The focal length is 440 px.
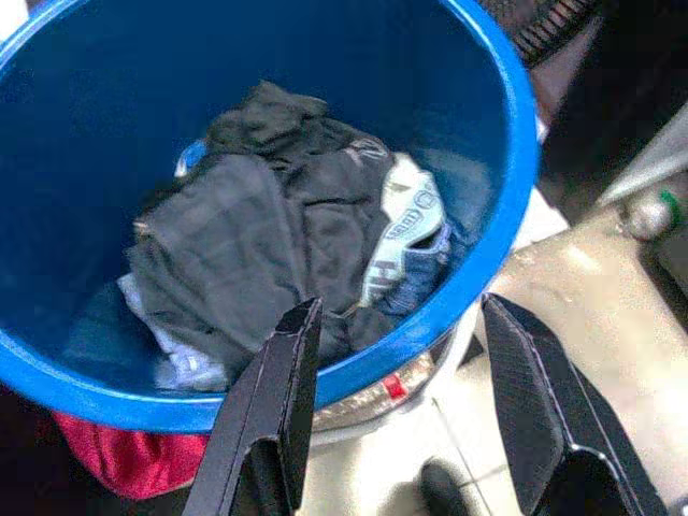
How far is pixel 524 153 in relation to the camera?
206 mm

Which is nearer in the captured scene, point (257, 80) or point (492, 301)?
point (492, 301)

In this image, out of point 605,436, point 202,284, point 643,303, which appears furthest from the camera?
point 643,303

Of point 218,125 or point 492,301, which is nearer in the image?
point 492,301

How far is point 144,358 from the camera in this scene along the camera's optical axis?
0.285 m

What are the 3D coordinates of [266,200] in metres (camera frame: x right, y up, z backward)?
(-0.062, 0.042, -0.328)

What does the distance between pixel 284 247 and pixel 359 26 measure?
0.172 metres

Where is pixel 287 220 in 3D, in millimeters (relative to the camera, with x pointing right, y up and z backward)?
(-46, 27, -326)

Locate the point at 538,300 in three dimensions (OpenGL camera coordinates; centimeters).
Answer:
(31.2, -7.2, -73.2)

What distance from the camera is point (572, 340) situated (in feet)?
2.314

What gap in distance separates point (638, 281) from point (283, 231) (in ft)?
2.259

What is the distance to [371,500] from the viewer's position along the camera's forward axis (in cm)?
64.3

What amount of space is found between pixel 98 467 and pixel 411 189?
0.347 meters

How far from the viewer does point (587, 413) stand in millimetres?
71

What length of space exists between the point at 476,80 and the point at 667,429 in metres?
0.669

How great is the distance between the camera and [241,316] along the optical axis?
0.275m

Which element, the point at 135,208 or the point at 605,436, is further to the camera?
the point at 135,208

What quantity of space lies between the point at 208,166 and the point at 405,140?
0.164 m

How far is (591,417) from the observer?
7.1cm

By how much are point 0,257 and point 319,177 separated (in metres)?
0.214

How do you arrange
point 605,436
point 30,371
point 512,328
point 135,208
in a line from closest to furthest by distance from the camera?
point 605,436, point 512,328, point 30,371, point 135,208

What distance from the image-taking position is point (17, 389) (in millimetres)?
169

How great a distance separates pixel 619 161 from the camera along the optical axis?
2.023ft
